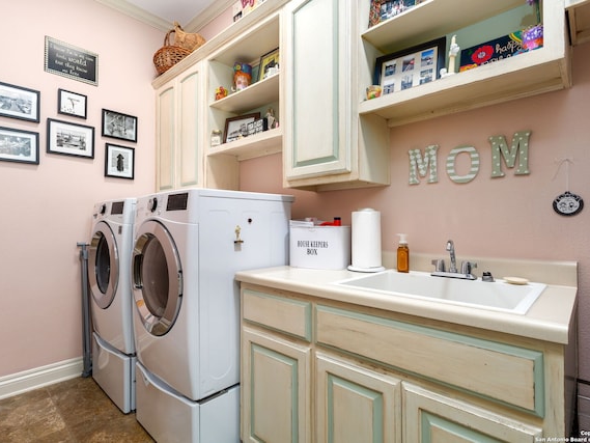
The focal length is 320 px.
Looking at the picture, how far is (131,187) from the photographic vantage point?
267 centimetres

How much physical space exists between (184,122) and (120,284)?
4.18 feet

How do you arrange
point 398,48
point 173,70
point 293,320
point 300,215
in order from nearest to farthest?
point 293,320
point 398,48
point 300,215
point 173,70

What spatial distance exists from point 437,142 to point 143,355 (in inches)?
71.8

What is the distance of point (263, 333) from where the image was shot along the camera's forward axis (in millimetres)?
1419

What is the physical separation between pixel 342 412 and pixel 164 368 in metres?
0.90

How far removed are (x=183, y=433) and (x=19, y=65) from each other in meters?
2.49

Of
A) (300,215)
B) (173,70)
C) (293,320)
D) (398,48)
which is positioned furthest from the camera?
(173,70)

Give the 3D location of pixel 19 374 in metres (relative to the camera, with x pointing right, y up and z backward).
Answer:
(-1.82, -1.01, -2.11)

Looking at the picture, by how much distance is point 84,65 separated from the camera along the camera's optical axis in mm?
2412

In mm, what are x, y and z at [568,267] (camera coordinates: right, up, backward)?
(1001, -167, -1188)

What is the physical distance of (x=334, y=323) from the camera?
1.15m

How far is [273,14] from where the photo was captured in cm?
183

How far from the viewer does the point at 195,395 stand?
55.4 inches

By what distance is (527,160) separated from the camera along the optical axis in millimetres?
1290

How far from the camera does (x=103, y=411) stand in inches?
74.4

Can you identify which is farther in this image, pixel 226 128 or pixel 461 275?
pixel 226 128

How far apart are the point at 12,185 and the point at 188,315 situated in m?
1.70

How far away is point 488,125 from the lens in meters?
1.38

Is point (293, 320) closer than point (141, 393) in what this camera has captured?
Yes

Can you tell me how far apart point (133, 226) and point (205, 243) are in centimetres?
74

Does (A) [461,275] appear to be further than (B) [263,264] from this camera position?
No

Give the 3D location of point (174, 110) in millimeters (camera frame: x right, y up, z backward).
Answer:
(-957, 881, -2552)
